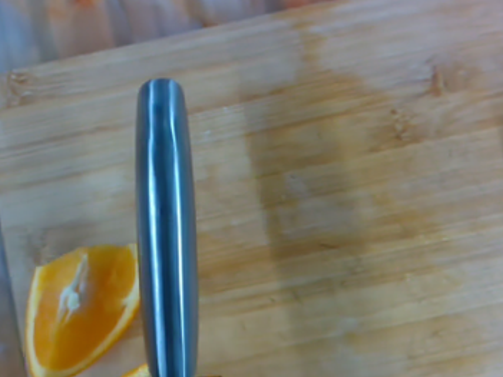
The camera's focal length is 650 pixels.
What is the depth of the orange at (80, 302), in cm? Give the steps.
Real span ≈ 5.3 cm
Opposite edges: (77, 250), (85, 369)
Apparent span = sqrt((85 - 77)^2 + (369 - 250)^2) = 119 px
Depth = focal length * real span / apparent span = 650 * 5.3 / 119 = 28.9 cm
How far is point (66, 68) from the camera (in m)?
0.319
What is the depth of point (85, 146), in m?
0.313
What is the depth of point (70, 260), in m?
0.273
